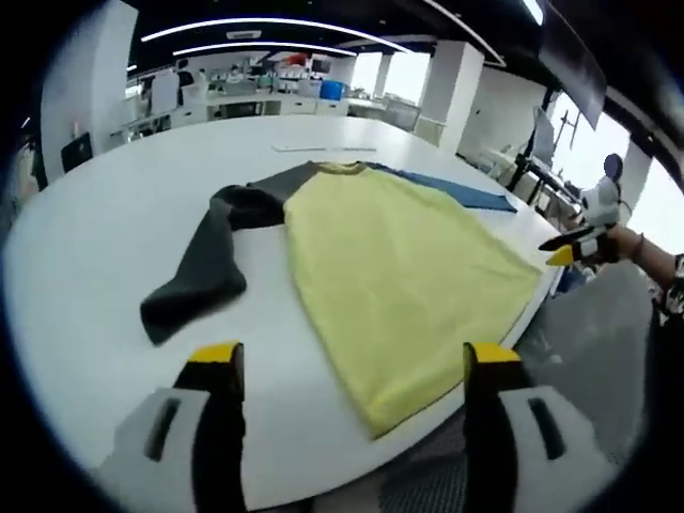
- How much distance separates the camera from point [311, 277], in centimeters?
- Its depth is about 22.2cm.
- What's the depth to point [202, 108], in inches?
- Its depth is about 59.4in.
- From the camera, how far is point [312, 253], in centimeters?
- 24.5cm, roughly.
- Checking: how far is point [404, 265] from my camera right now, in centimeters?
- The camera is 25.9cm from point [404, 265].
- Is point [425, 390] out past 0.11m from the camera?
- yes
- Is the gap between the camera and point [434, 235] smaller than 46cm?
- yes
